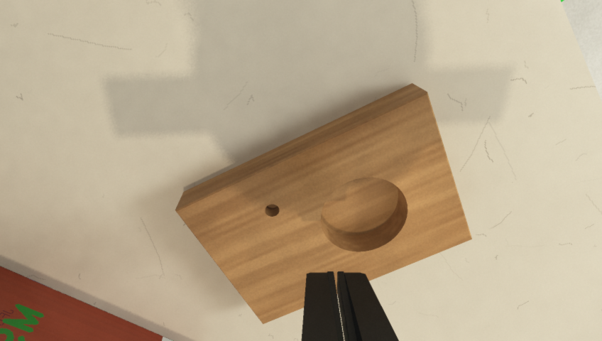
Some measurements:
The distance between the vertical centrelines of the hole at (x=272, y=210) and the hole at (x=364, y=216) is 3.5 centimeters.
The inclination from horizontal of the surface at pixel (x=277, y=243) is 0°.
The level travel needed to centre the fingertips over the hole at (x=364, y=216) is 1.6 centimeters.
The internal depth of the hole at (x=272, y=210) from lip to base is 0.5 centimeters.
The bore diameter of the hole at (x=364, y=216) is 3.4 centimeters.
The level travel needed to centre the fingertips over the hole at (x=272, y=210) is 2.0 centimeters.
